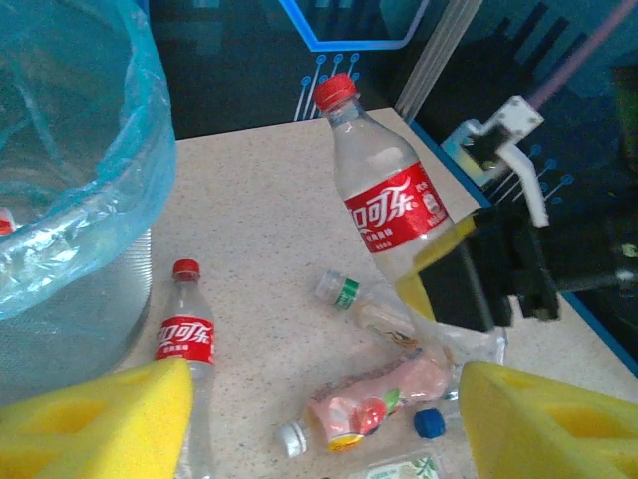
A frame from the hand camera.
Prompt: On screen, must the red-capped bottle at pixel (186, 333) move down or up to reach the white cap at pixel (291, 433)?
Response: Down.

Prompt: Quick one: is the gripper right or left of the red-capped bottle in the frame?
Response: Right.

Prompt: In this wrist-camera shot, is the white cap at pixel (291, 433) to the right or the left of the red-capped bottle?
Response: Right.

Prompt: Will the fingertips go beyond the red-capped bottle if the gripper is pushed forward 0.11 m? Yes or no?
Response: No.

